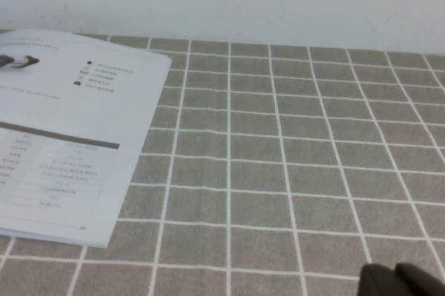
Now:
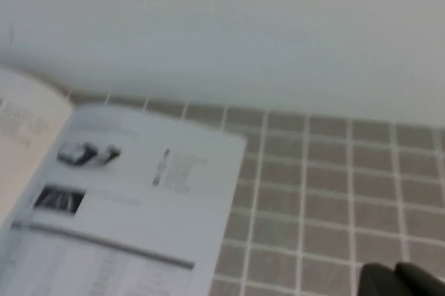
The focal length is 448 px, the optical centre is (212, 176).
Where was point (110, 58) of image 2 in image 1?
out of view
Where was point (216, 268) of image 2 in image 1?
[143, 148]
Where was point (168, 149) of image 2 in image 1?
[90, 61]
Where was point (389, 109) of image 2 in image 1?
[304, 31]
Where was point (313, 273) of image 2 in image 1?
[243, 146]
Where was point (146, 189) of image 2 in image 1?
[65, 90]
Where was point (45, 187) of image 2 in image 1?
out of view
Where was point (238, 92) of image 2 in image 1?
[159, 19]
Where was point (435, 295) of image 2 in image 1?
on the gripper
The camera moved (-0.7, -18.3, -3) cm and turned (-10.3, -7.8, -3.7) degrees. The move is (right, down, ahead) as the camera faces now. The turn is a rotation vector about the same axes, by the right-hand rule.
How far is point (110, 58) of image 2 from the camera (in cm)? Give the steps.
In image 1: out of view, so can't triangulate
Estimated depth ≈ 52.1 cm
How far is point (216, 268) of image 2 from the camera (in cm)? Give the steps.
In image 1: (143, 148)
Lens distortion: small
With the camera's turn undone = (143, 148) rotated by (10.3, 7.8, 3.7) degrees = (208, 64)
Parallax in y = 64 − 268 = -204 px
Pixels from centre = 64 − 176 = -112 px
Depth = (focal length × move down − pixels from centre × move ahead) ÷ parallax = (448 × (-18.3) − (-112) × (-3)) ÷ (-204) = (-8198.4 − 336) ÷ (-204) = -8534.4 ÷ (-204) = 41.8 cm
